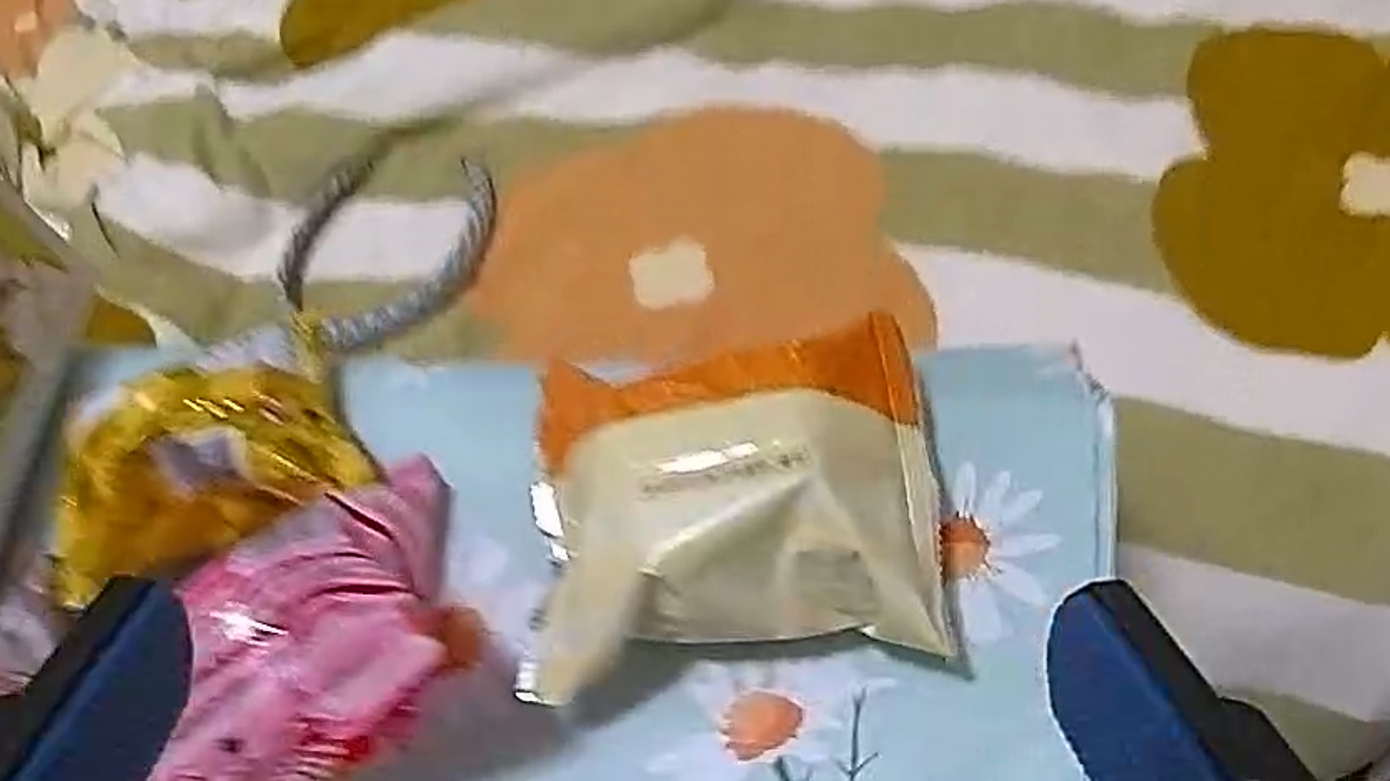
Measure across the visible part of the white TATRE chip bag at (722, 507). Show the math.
Real size ~ 7.4 cm
Edge pixels: (706, 360), (738, 641)
Apparent size = sqrt((738 - 706)**2 + (641 - 360)**2) = 283 px
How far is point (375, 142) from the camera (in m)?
0.684
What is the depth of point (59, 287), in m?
0.388
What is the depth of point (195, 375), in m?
0.317
